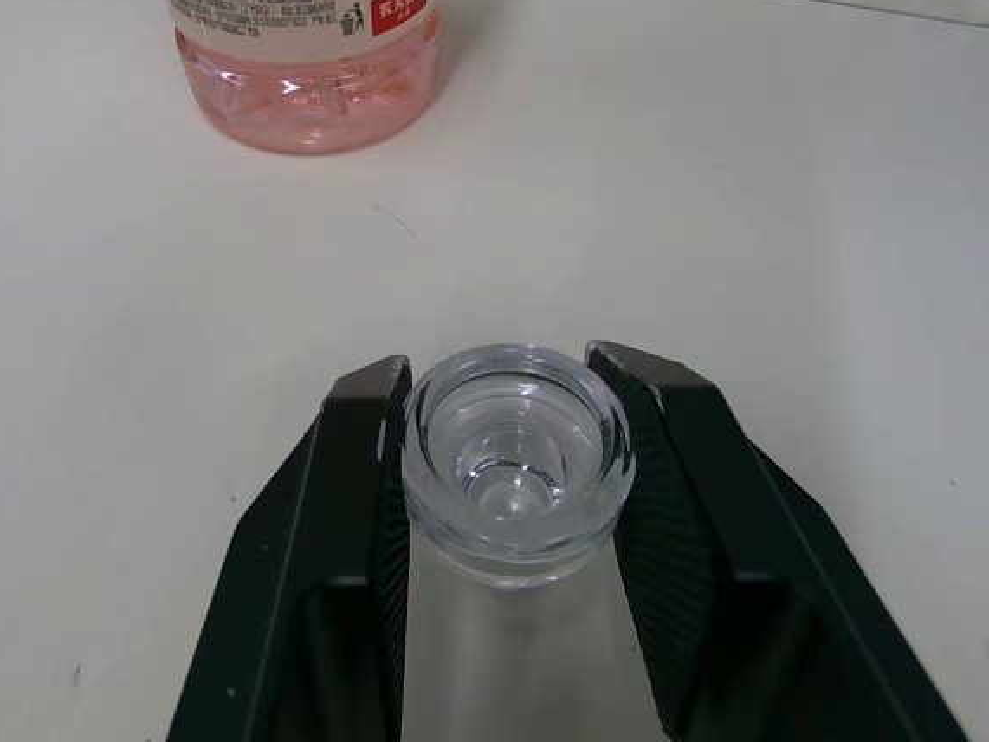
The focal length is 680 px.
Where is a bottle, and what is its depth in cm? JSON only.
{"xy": [305, 9], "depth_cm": 13.0}
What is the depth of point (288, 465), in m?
0.07
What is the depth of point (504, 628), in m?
0.09
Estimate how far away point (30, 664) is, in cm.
9.1
